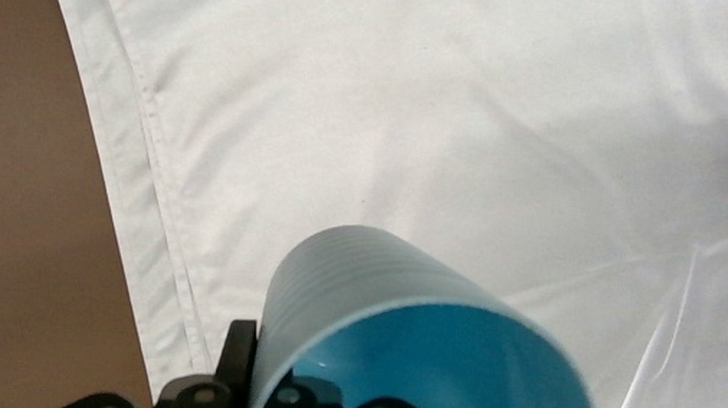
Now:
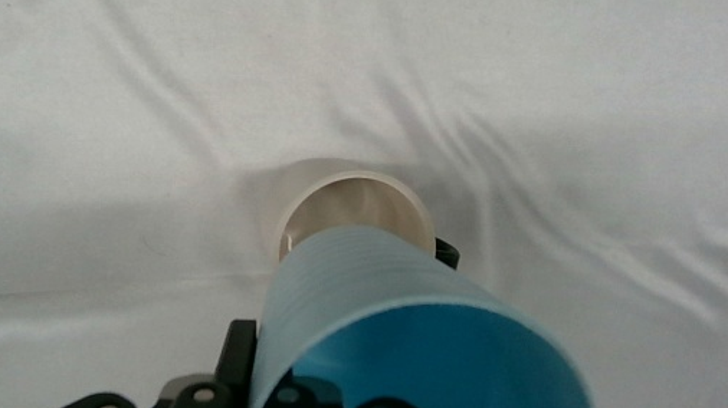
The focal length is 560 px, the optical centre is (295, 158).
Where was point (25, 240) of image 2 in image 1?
[467, 267]
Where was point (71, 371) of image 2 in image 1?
hidden
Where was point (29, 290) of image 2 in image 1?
hidden
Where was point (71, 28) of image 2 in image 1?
[475, 108]
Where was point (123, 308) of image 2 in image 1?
[541, 303]
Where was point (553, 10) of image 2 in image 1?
out of view
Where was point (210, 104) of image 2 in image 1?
[579, 139]
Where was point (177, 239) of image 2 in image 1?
[572, 244]
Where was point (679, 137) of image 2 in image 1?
out of view
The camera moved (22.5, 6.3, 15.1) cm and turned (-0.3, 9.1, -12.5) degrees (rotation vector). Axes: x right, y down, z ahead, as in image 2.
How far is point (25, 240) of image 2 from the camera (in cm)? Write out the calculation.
In image 1: (467, 267)
Lens distortion: small
Corrected for the turn = (467, 267) rotated by (0.3, -9.1, 12.5) degrees = (348, 285)
Shift in x = 348 - 25 = 323 px
Pixels from centre = 348 - 295 = 53 px
Depth = (focal length * move right - pixels from centre * move ahead) / shift = (560 * 22.5 - 53 * 15.1) / 323 = (12600 - 800.3) / 323 = 11799.7 / 323 = 36.5 cm
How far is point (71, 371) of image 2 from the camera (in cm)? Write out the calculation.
In image 1: hidden, so can't triangulate
Depth ≈ 37.7 cm
